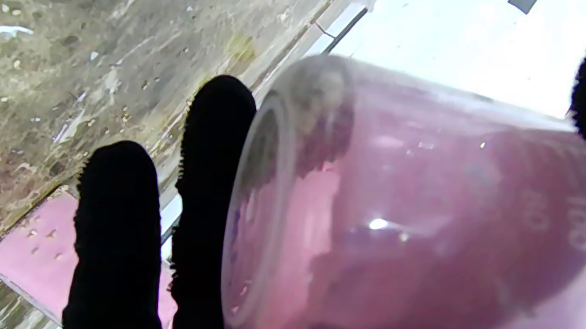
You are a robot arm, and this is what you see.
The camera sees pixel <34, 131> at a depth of 8 inches.
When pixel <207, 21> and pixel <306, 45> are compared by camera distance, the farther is pixel <306, 45>.
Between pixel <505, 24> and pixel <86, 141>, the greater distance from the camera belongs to pixel <505, 24>.
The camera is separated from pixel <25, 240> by 9 inches.
